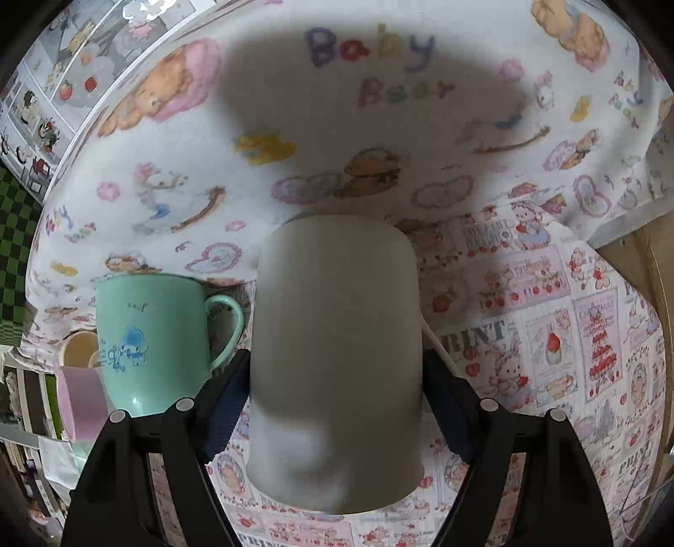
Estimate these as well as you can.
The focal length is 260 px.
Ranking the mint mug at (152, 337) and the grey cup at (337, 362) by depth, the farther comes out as the mint mug.
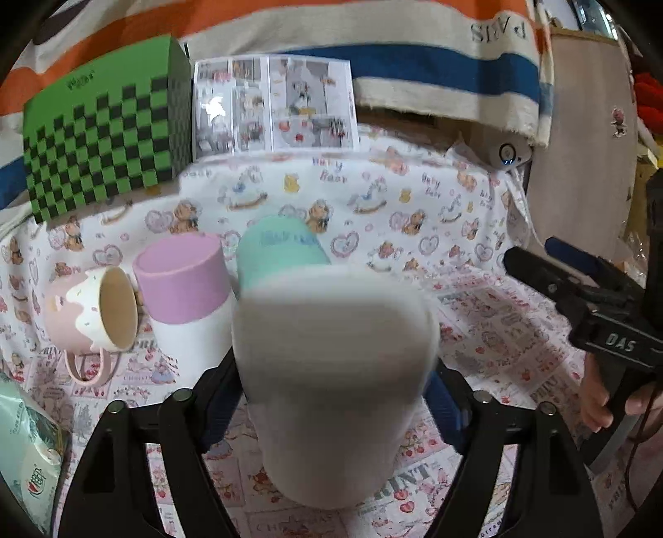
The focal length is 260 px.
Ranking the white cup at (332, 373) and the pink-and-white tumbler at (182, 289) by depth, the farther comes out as the pink-and-white tumbler.
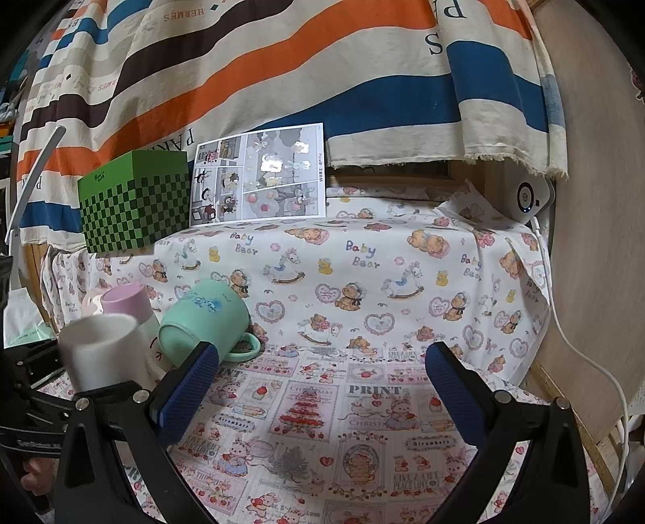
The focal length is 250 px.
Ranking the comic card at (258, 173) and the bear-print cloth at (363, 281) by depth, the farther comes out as the comic card.
